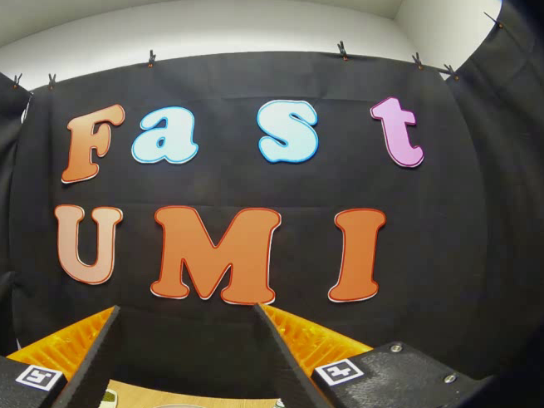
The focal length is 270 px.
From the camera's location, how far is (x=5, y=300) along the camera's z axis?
1.849 feet

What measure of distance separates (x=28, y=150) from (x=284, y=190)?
104.1cm

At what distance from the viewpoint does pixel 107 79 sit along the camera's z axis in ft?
2.671

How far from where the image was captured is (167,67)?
82.9 cm

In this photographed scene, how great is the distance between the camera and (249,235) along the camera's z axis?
2.357 ft

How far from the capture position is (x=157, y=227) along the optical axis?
713 mm

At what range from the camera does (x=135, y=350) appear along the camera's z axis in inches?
25.12

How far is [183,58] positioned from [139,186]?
23.67 inches

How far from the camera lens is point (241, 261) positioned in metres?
0.705

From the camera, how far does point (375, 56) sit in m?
0.899

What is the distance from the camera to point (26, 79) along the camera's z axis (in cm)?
87.4

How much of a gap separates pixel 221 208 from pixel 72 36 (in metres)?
1.536

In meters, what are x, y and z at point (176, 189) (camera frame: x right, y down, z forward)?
(-0.278, -0.049, 0.737)

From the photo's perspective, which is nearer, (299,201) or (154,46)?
(299,201)

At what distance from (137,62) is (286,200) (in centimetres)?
92.7

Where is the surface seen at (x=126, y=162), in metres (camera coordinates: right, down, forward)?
(-0.460, -0.153, 0.746)

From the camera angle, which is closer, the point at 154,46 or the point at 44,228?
the point at 44,228

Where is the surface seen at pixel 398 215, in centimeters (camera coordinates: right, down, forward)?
(39.4, 4.3, 74.6)

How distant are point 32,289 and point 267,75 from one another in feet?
4.144

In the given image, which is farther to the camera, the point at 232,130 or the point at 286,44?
the point at 286,44

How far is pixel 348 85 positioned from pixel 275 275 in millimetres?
740
